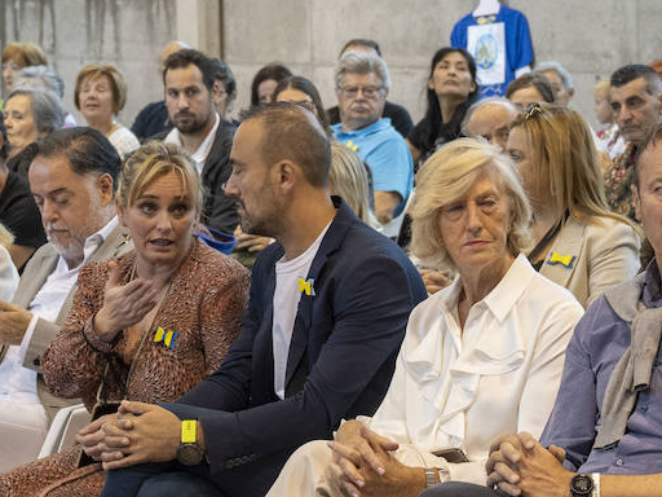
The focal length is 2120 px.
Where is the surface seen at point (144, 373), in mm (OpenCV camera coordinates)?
(-433, 289, 4907)

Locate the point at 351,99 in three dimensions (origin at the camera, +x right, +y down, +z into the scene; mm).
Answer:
(81, -609, 8683)

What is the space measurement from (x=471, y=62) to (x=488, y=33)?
98.7 inches

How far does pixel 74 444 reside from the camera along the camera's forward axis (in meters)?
5.00

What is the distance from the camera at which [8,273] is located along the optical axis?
563 centimetres

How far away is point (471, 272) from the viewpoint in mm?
4340

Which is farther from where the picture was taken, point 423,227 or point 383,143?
point 383,143

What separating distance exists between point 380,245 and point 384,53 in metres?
8.81

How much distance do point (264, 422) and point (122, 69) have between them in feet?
36.7

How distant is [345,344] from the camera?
15.0 feet

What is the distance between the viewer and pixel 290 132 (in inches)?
185

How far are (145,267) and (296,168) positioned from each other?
0.52m

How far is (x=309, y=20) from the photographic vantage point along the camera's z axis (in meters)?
14.0

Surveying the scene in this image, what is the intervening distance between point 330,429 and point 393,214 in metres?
3.71

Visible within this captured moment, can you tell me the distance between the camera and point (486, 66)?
12.3 metres

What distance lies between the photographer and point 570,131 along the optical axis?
17.3 ft

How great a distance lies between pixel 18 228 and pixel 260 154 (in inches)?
93.3

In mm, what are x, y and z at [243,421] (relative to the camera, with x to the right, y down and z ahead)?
(-186, 368, 4511)

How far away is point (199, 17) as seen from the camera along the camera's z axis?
48.3 feet
